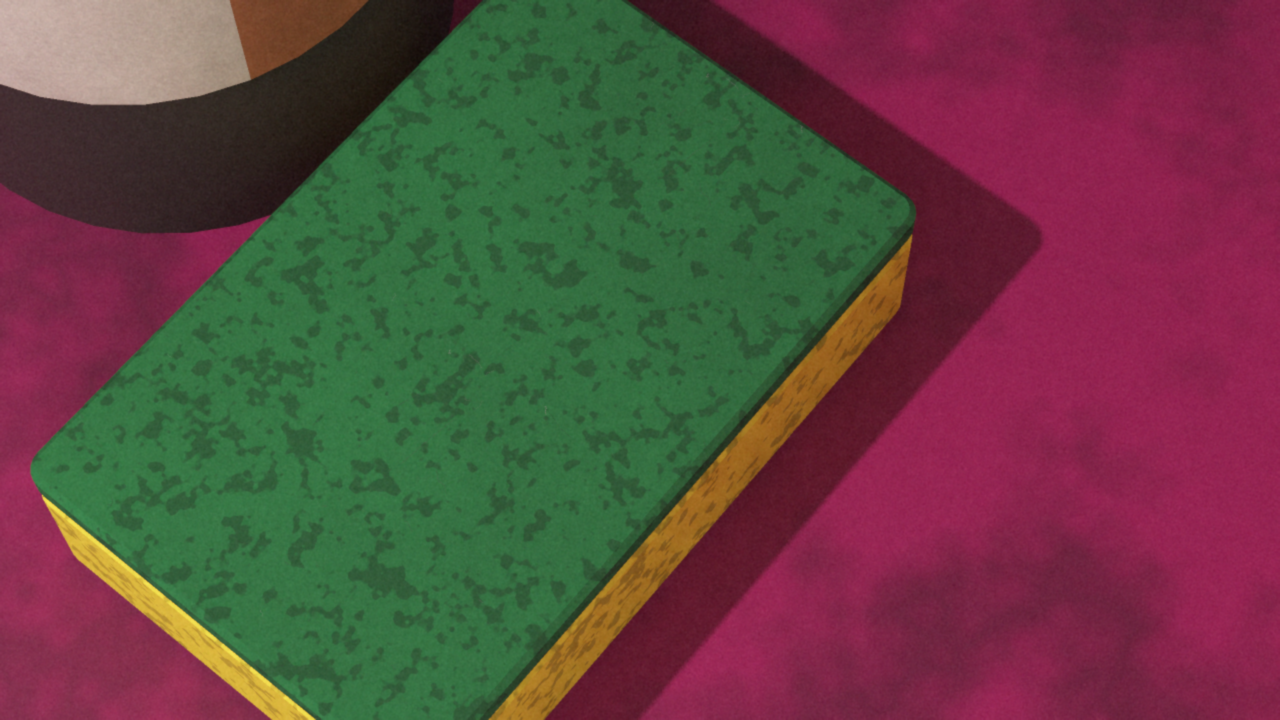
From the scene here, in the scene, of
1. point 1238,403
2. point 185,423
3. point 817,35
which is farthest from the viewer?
point 817,35

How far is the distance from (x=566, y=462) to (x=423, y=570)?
25 millimetres

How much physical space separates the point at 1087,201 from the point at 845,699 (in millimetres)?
91

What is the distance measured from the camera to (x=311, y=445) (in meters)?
0.380

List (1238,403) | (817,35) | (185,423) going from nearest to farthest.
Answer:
(185,423) → (1238,403) → (817,35)

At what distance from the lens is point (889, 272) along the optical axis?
401mm

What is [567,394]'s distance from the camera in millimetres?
383

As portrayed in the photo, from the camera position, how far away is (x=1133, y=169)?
43.3 centimetres

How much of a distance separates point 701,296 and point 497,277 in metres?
0.029

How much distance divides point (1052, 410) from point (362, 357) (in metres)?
0.106

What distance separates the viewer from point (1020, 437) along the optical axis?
16.31 inches

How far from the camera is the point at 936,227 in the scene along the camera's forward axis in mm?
429

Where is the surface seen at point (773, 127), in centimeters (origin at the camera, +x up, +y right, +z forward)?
(3.4, 1.9, 40.1)

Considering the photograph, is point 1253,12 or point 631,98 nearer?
point 631,98

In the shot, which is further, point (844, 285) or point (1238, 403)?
point (1238, 403)

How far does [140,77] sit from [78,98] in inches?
0.46

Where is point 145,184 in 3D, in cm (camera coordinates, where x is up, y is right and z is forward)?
(2.6, -7.5, 41.6)

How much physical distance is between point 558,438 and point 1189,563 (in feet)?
0.319

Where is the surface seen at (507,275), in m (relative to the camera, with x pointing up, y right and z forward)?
(0.012, -0.019, 0.391)

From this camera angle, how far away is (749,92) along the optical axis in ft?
1.324

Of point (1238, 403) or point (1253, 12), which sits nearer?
point (1238, 403)

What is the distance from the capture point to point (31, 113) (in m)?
0.401

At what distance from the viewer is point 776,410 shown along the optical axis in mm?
396
